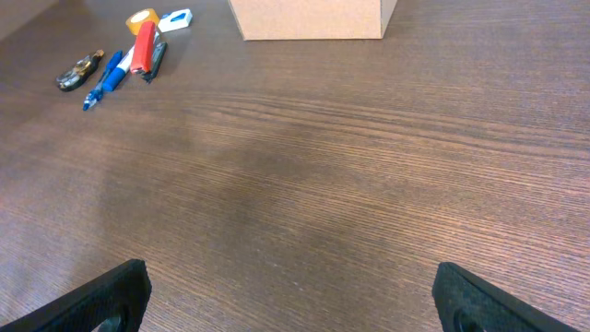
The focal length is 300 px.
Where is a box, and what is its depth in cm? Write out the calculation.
Location: (269, 18)
Edges: (236, 20), (388, 20)
Size in the image = 388 - 236 = 152 px
Physical size ≈ 19.6 cm
Depth = focal length · physical size / size in the image = 300 · 19.6 / 152 = 38.7 cm
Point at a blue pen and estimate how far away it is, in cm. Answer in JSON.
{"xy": [95, 96], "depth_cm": 42.4}
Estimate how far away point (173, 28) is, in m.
0.506
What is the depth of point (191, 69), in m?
0.414
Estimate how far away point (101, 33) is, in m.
0.588
